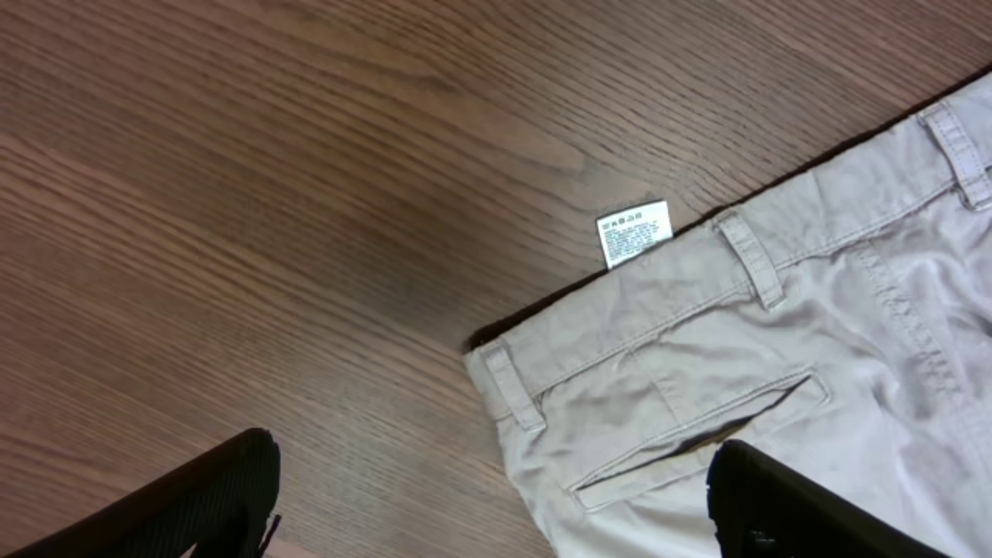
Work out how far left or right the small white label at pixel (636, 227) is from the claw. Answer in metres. Around 0.072 m right.
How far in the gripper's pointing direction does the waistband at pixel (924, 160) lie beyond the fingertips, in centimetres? Estimated 17.9 cm.
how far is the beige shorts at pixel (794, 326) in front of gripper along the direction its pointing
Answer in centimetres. About 16.1 cm.
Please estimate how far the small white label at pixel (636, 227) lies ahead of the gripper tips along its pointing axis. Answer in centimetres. Still 17.4 cm.
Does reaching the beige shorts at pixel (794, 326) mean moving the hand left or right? It's right for the beige shorts at pixel (794, 326).
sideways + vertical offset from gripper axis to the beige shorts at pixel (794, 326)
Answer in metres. Go 0.160 m right and 0.068 m down.
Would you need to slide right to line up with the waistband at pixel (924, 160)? Yes.
